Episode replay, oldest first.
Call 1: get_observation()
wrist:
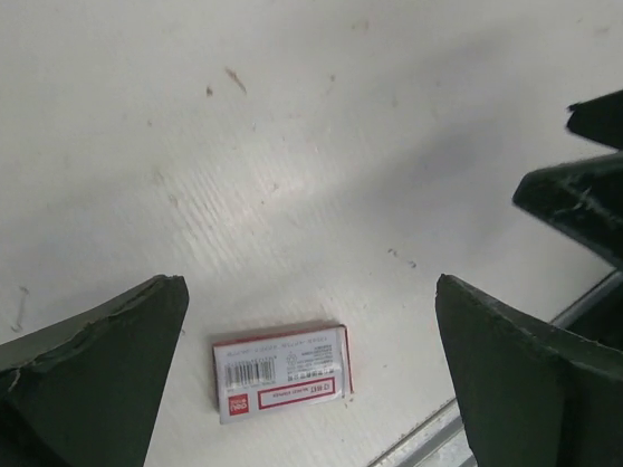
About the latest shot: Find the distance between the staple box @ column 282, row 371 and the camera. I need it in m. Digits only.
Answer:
0.228
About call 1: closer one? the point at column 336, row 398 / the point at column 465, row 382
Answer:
point at column 465, row 382
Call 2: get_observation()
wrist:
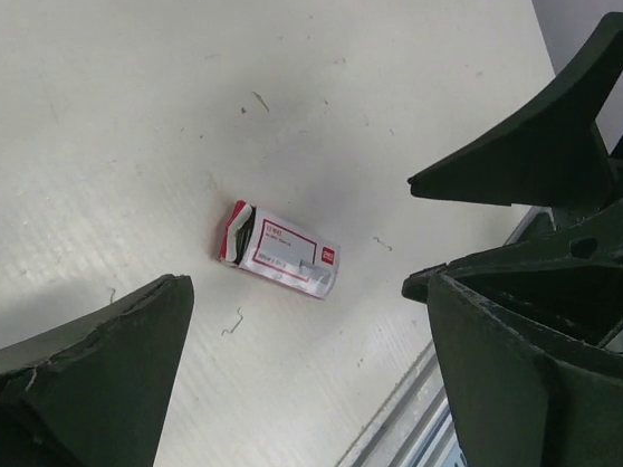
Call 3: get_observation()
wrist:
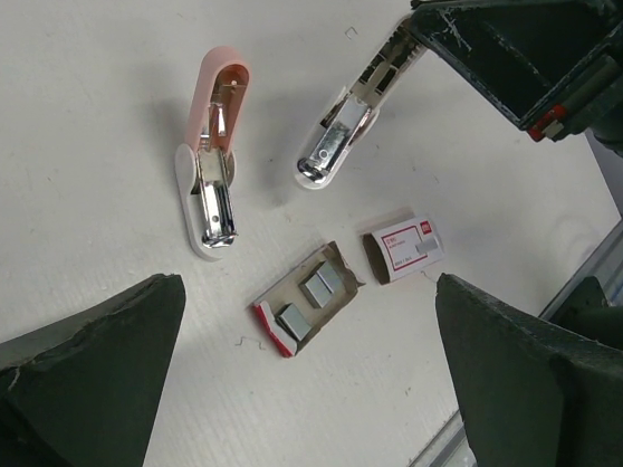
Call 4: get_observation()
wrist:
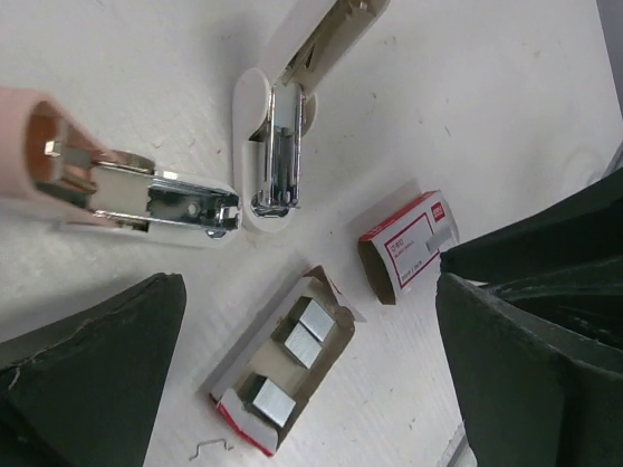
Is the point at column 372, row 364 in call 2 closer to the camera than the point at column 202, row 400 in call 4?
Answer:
no
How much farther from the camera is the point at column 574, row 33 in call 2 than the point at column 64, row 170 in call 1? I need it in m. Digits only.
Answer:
0.372
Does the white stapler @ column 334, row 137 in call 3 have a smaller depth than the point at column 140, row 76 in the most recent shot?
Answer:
no
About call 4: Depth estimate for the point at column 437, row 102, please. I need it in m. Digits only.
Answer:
0.284
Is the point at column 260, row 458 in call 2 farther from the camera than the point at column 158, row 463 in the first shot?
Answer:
yes
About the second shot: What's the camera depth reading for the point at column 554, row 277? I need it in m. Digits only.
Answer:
0.164
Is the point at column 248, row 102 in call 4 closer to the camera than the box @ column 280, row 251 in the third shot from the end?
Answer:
yes
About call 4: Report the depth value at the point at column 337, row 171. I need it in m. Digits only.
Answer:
0.224
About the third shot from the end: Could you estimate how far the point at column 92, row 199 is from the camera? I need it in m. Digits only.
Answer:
0.212
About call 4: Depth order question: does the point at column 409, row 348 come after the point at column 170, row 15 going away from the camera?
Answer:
yes
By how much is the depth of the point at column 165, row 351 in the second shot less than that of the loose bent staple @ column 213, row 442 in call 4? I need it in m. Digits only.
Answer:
0.048
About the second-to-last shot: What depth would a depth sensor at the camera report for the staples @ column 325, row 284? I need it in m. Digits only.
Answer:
0.285
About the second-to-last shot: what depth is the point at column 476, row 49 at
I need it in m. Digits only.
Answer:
0.222
